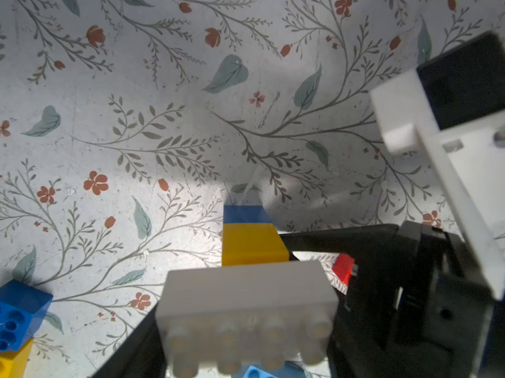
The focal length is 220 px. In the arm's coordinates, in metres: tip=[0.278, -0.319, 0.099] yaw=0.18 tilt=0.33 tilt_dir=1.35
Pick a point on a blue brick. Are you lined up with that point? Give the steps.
Blue brick: at (13, 310)
Where the gripper would land: (246, 306)
Gap right in the image ~ -0.156 m
Gap up in the image ~ -0.041 m
Image right, in the arm's axes = (cos(yaw), sin(yaw)) = (cos(0.18), sin(0.18)) = (0.984, 0.179)
Image up, in the arm's axes = (-sin(yaw), cos(yaw)) = (-0.179, 0.984)
Move = gap right * image right + gap up * image up = -0.156 * (0.984, 0.179) + (-0.041) * (-0.179, 0.984) = (-0.146, -0.068) m
Goal = tip + move = (0.278, -0.319) + (-0.146, -0.068) = (0.132, -0.387) m
Distance to move = sqrt((-0.146)**2 + (-0.068)**2) = 0.161 m
Lined up (within 0.02 m)? 0.161 >= 0.02, so no
